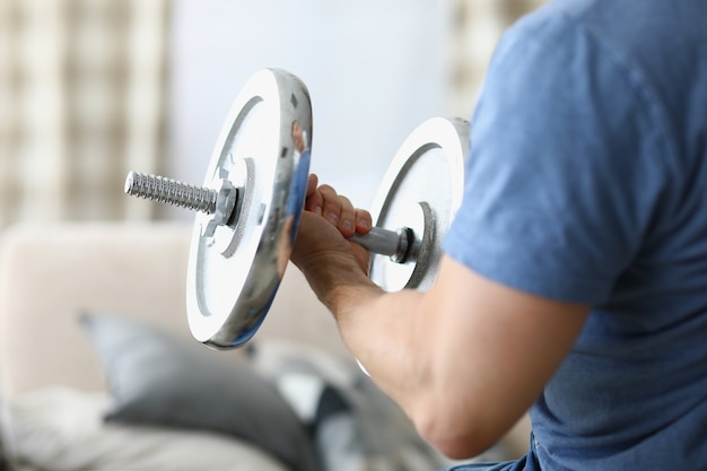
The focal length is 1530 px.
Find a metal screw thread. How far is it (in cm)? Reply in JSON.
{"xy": [171, 192], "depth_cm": 123.8}
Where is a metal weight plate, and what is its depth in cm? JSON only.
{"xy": [256, 214], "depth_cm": 112.2}
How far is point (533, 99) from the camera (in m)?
0.946
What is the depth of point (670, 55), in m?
0.947
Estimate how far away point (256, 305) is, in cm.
111.0
